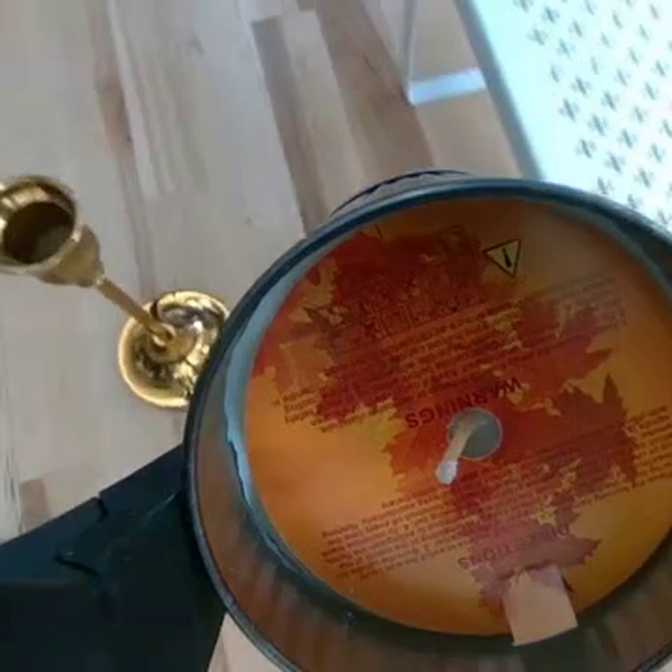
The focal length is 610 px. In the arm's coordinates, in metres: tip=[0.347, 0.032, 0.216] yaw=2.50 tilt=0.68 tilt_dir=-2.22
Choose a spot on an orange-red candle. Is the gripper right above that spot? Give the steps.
Orange-red candle: at (480, 430)
Going straight down, the gripper lands at: (474, 439)
Offset right in the image ≈ -0.002 m
Offset up in the image ≈ -0.003 m
Image right, in the arm's axes = (cos(yaw), sin(yaw)) = (cos(2.50), sin(2.50)) = (-0.801, 0.598)
Image up, in the arm's axes = (-sin(yaw), cos(yaw)) = (-0.598, -0.801)
Move = offset right × image right + offset up × image up = -0.002 × (-0.801, 0.598) + (-0.003) × (-0.598, -0.801) = (0.003, 0.001) m
Goal = tip + move = (0.347, 0.032) + (0.003, 0.001) = (0.350, 0.033) m
Length of the move = √(0.003² + 0.001²) = 0.003 m
Lined up (within 0.02 m)? 0.003 < 0.02, so yes
